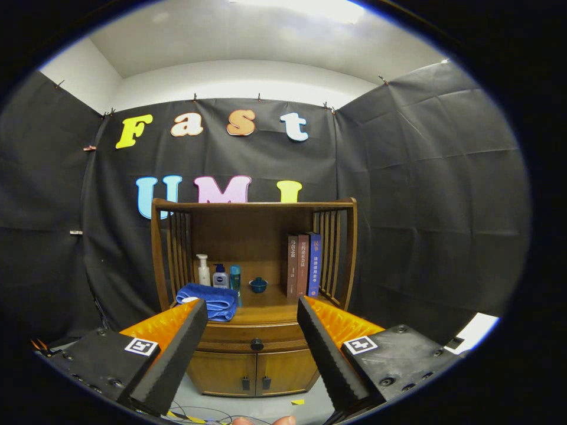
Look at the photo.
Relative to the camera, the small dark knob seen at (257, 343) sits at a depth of 41.1 centimetres.
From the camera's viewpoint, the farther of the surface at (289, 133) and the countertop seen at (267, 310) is the surface at (289, 133).
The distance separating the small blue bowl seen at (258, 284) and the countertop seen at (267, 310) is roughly 15.7 centimetres.
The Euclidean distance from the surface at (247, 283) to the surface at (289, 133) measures 114.9 centimetres.
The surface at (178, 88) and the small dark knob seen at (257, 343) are 200.2 centimetres apart.
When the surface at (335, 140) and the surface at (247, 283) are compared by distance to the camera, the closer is the surface at (247, 283).
